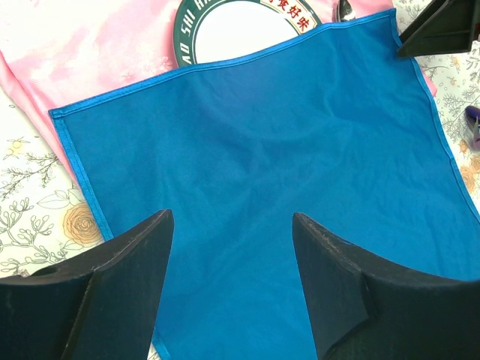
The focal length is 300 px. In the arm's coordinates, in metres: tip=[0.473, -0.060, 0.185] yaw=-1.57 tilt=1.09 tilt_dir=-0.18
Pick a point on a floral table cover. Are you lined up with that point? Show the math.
Floral table cover: pixel (47, 224)
Where the gripper would land, going straight down: (180, 227)
Error right in the image ≈ -0.118 m
Error up in the image ≈ 0.000 m
Image right, in the arm's axes = (cos(yaw), sin(yaw)) = (cos(-1.57), sin(-1.57)) = (0.001, -1.000)
Image up, in the arm's axes = (-sin(yaw), cos(yaw)) = (1.000, 0.001)
Move = error right × image right + error up × image up = -0.118 × (0.001, -1.000) + 0.000 × (1.000, 0.001) = (0.000, 0.118) m
New position = tip + move = (0.473, -0.060) + (0.000, 0.118) = (0.473, 0.058) m
Distance to move = √(0.000² + 0.118²) = 0.118 m
Lined up (within 0.02 m)? 0.118 ≥ 0.02, so no
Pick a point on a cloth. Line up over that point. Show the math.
Cloth: pixel (244, 142)
Where the gripper would land, going straight down: (180, 227)
Error right in the image ≈ 0.064 m
Error up in the image ≈ 0.093 m
Image right, in the arm's axes = (cos(yaw), sin(yaw)) = (cos(-1.57), sin(-1.57)) = (0.001, -1.000)
Image up, in the arm's axes = (-sin(yaw), cos(yaw)) = (1.000, 0.001)
Move = error right × image right + error up × image up = 0.064 × (0.001, -1.000) + 0.093 × (1.000, 0.001) = (0.093, -0.064) m
New position = tip + move = (0.473, -0.060) + (0.093, -0.064) = (0.566, -0.124) m
Distance to move = √(0.093² + (-0.064)²) = 0.113 m
Lined up before moving (within 0.02 m)? 0.113 ≥ 0.02, so no
